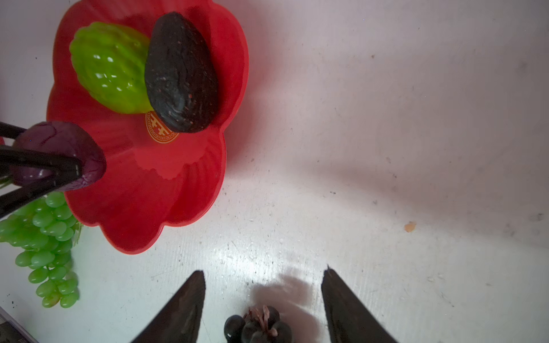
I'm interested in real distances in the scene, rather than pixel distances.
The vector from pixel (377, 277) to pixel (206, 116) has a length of 0.184 m.
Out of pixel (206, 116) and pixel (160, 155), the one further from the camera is pixel (160, 155).
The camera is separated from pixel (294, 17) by 0.168 m.
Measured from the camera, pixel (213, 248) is 0.202 m away.
